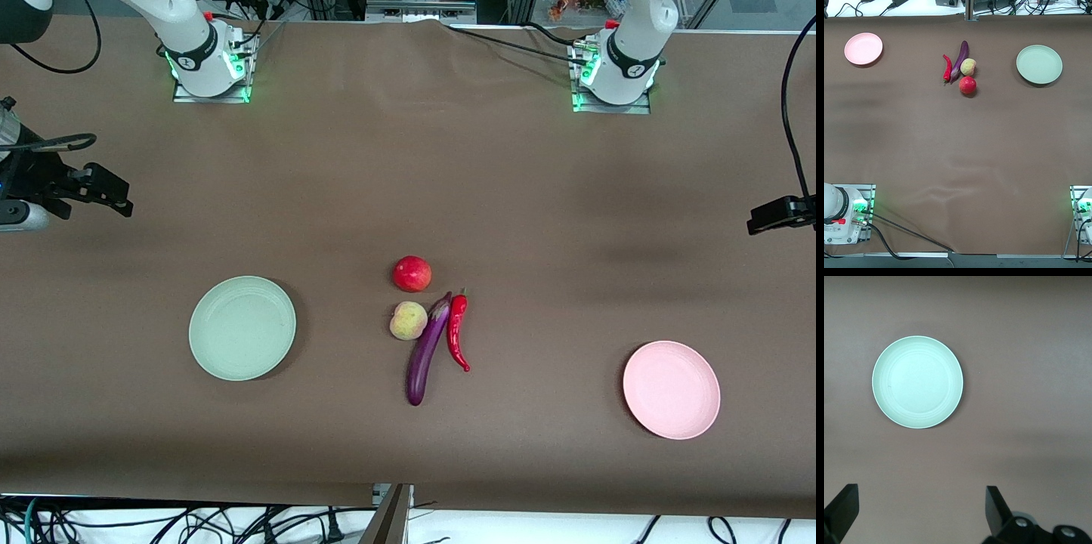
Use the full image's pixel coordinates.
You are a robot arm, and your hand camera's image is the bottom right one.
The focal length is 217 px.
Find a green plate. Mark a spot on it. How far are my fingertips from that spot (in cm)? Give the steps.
Where the fingertips would meet: at (923, 489), depth: about 16.4 cm
Green plate: at (918, 383), depth: about 54.6 cm
Forward = object depth - fingertip depth = 54.6 - 16.4 = 38.2 cm
Right of the fingertips: about -3.9 cm
Down from the fingertips: about -13.0 cm
Straight-line distance = sqrt(forward^2 + right^2 + down^2) = sqrt(38.2^2 + (-3.9)^2 + (-13.0)^2) = 40.5 cm
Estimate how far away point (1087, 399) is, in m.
0.515
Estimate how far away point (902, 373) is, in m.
0.546
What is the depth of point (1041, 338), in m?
0.510
